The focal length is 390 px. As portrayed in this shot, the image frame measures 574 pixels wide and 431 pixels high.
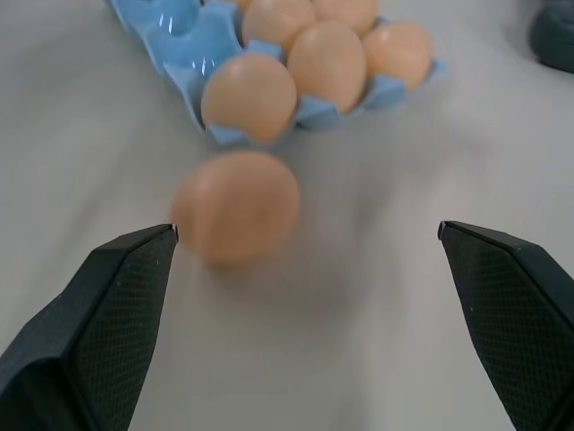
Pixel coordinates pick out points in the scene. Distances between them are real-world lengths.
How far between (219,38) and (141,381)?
164 millimetres

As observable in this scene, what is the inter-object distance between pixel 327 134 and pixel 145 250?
0.435 feet

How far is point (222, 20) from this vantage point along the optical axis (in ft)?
0.62

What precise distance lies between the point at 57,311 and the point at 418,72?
183mm

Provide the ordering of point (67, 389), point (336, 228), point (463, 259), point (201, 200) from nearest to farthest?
point (67, 389)
point (463, 259)
point (201, 200)
point (336, 228)

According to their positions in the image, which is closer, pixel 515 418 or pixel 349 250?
pixel 515 418

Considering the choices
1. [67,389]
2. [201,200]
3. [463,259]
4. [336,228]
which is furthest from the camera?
[336,228]

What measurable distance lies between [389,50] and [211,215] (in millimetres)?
123

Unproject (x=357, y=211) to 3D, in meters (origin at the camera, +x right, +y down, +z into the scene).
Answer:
(0.031, -0.002, 0.168)

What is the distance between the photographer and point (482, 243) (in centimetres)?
8.3

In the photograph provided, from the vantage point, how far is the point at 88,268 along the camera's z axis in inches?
2.76

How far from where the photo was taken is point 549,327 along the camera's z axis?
0.204 feet

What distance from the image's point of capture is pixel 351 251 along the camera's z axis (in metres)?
0.16

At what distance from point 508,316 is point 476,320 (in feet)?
0.04

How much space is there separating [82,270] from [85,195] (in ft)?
0.34

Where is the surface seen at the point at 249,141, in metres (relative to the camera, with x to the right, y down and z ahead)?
(-0.015, -0.031, 0.159)

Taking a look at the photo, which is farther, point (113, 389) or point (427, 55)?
point (427, 55)

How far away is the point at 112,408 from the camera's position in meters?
0.07

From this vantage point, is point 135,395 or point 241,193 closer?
point 135,395

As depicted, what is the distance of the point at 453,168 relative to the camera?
18.8cm

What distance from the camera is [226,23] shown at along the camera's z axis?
0.619ft

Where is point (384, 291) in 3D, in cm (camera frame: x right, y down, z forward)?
(3.7, 2.9, 14.8)

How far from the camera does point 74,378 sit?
0.185ft
